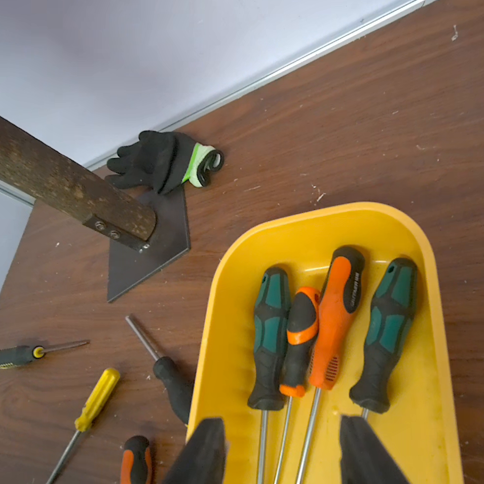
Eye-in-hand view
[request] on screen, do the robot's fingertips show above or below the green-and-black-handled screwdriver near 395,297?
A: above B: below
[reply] B
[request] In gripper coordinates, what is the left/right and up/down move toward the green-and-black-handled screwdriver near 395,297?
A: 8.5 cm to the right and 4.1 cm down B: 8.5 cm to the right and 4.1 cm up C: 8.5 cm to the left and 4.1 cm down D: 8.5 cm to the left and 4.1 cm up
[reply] A
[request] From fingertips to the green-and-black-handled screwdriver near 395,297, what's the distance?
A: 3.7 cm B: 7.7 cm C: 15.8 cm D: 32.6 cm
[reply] C
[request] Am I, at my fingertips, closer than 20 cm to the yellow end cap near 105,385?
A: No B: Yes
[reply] A
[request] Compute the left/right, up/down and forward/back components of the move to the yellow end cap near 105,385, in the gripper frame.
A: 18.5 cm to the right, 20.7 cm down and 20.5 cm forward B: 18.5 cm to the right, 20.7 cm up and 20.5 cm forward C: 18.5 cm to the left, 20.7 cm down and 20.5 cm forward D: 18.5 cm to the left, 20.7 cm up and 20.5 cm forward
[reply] C
